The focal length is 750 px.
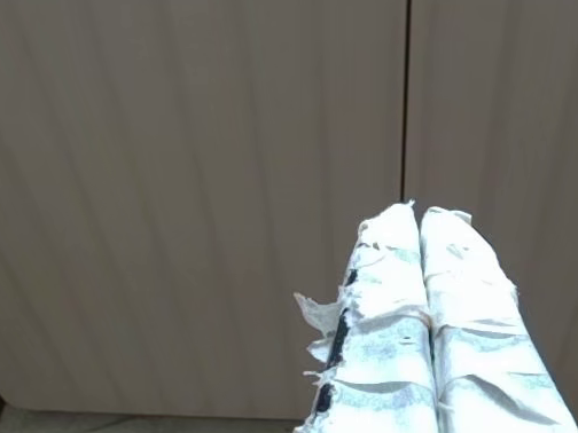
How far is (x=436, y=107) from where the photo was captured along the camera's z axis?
487mm

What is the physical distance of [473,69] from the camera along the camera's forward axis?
46.2 cm

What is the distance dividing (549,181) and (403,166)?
0.104 meters

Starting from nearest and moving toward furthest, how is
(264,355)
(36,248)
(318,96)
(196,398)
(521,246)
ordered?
(318,96)
(521,246)
(36,248)
(264,355)
(196,398)

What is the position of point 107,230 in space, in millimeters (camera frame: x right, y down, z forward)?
(-142, 13, 608)

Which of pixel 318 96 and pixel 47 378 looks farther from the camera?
pixel 47 378

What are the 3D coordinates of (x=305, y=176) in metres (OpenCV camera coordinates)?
(0.013, -0.027, 0.543)

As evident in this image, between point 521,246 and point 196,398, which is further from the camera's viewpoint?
point 196,398

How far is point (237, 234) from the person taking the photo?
1.946 ft

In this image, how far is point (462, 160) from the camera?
0.516 meters

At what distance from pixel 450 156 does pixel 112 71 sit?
22.7 cm

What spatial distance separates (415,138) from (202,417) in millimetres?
496

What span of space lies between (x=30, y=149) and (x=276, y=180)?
6.87 inches

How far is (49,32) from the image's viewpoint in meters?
0.481

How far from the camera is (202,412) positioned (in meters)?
0.804

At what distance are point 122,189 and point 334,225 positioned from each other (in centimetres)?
16.0

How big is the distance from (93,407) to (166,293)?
235mm

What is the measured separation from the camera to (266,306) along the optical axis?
0.656 meters

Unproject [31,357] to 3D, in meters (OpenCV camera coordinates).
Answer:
(-0.254, 0.142, 0.758)

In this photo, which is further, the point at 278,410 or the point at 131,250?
the point at 278,410

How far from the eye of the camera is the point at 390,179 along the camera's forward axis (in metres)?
0.536

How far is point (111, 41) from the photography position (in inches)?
18.94

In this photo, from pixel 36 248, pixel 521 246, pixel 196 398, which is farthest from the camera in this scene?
pixel 196 398
